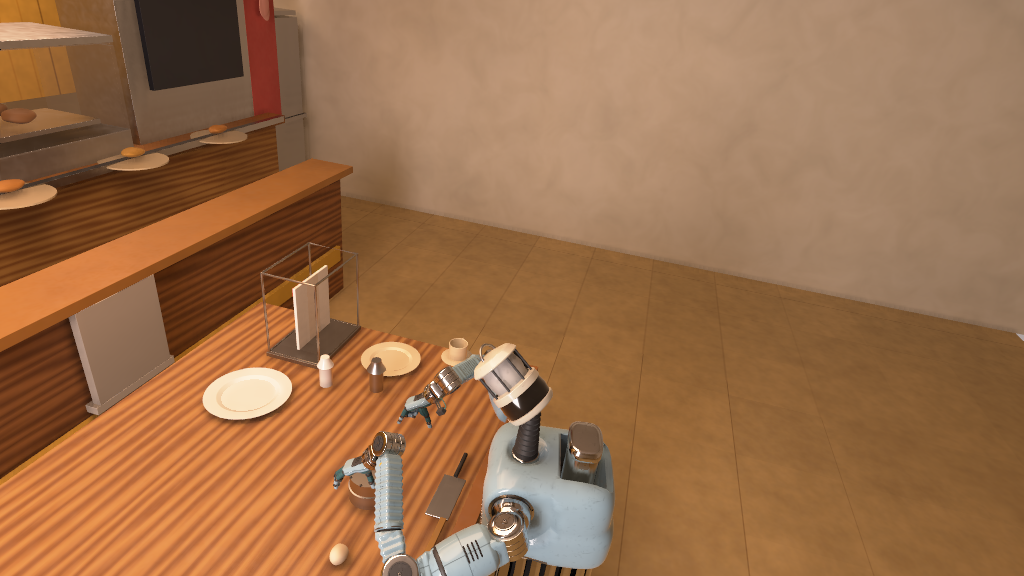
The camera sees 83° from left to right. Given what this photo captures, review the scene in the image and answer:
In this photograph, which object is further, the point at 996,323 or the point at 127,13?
the point at 996,323

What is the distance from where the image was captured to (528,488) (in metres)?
1.516

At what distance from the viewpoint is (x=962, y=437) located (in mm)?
3815

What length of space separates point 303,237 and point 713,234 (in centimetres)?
378.4

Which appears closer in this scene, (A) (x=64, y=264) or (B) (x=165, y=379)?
(B) (x=165, y=379)

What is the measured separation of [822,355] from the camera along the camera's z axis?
455.4cm

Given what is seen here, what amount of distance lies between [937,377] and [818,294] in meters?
1.319

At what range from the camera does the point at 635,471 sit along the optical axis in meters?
3.213

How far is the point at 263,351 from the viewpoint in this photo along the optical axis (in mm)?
2525

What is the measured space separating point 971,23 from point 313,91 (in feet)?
19.164

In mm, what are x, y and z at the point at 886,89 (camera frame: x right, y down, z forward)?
(3078, -1632, 4738)

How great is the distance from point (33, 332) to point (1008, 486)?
503.7 centimetres

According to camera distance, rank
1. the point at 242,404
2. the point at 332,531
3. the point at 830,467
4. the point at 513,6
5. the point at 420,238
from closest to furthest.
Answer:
the point at 332,531 → the point at 242,404 → the point at 830,467 → the point at 513,6 → the point at 420,238

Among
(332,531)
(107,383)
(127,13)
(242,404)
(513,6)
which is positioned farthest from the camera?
(513,6)

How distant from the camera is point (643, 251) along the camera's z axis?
5.873 meters

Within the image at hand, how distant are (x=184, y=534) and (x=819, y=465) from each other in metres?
3.295

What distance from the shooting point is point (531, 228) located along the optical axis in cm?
608.4

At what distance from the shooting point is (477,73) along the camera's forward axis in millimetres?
5540

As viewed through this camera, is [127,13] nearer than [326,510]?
No

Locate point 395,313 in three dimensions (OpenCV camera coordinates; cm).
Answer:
(-89.1, 19.5, 440.9)

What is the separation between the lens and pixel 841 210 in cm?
522.3

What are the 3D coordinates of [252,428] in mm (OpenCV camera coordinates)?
(-950, 514, 2110)

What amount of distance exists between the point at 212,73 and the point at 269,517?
13.025 feet
